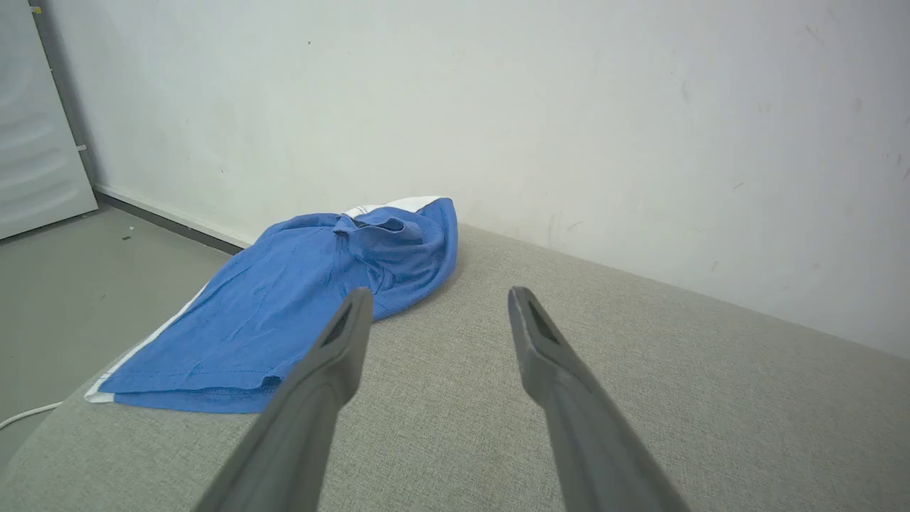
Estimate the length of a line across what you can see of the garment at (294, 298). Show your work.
Actual size ≈ 32.1 cm
Opposite edges: (139, 405), (440, 198)
Size in pixels = sqrt((440 - 139)^2 + (405 - 198)^2) = 365 px
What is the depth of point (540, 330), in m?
0.087
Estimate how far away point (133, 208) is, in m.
1.212
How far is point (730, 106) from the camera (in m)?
0.463
